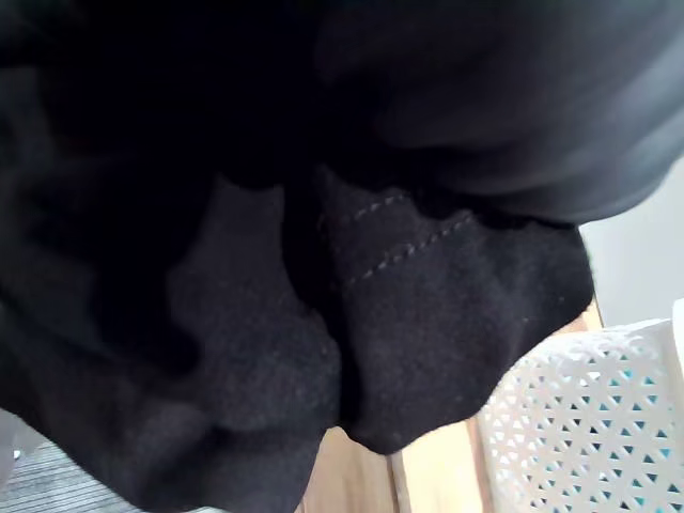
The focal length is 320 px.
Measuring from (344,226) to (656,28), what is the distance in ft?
0.172

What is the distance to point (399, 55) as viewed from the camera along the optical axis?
0.187 ft

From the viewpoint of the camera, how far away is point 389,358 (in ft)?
0.202

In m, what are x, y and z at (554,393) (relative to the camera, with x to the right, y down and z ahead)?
(0.146, 0.091, 0.230)

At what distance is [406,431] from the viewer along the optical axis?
0.067 m

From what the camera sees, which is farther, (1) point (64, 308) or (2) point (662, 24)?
(1) point (64, 308)

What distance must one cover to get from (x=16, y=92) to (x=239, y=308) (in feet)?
0.213

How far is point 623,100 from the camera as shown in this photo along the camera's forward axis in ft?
0.163

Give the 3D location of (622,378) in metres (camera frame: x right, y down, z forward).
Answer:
(0.171, 0.070, 0.200)

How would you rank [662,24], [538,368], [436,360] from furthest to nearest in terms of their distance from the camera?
[538,368] → [436,360] → [662,24]

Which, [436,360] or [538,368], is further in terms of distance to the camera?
[538,368]

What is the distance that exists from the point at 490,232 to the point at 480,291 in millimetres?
13

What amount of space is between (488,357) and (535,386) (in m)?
0.214

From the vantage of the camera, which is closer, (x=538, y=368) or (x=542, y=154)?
(x=542, y=154)

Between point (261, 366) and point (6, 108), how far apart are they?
2.90 inches

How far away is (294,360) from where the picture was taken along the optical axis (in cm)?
6.3

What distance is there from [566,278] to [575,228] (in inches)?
0.44

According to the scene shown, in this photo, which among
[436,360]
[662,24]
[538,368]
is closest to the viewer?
[662,24]

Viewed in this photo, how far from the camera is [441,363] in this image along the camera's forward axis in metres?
0.063

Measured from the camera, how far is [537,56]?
50mm

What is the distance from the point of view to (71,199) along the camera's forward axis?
0.065 meters

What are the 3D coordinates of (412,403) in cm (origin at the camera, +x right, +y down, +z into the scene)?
(1.2, 2.7, 6.4)

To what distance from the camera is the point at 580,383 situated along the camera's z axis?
219 mm
